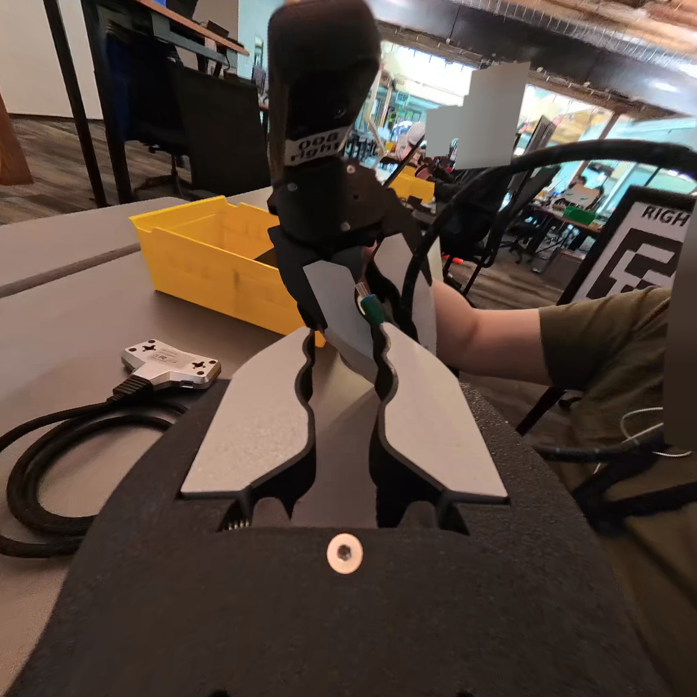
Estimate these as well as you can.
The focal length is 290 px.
Operator: Can you tell if the point at <350, 149> is closer to the camera than the point at <105, 29>? (yes/no)
Robot: No.
Operator: The point at <282, 332> — depth (inches)? Number only.
Robot: 16.6
Operator: does the point at <484, 447> sit closer to the lens than the point at <145, 82> does
(yes/no)
Robot: Yes.
Operator: distance from camera to the point at <54, 368> (inches)? Number only.
Robot: 11.4
Operator: Depth to the point at <64, 215>, please. Give it in inches. Number only.
Robot: 20.9
Operator: Straight-line distance, the point at <64, 215> to the point at <105, 29> (inches)? Number only.
Robot: 109.3
